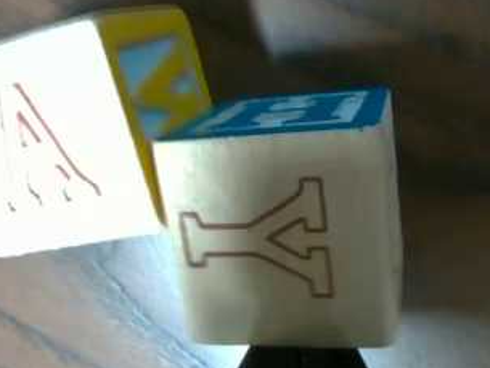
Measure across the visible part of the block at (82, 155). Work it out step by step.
Actual span ≈ 3.0 cm
Opposite edges: (44, 27), (107, 238)
Span in the image = √((107 - 44)² + (238 - 27)²) = 220 px
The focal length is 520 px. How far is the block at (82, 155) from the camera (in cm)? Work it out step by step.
Depth = focal length × actual span / span in the image = 520 × 3.0 / 220 = 7.1 cm
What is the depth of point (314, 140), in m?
0.07
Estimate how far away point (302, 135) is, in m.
0.07
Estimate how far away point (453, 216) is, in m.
0.09
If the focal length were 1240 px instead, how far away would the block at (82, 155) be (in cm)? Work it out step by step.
Depth = focal length × actual span / span in the image = 1240 × 3.0 / 220 = 16.9 cm
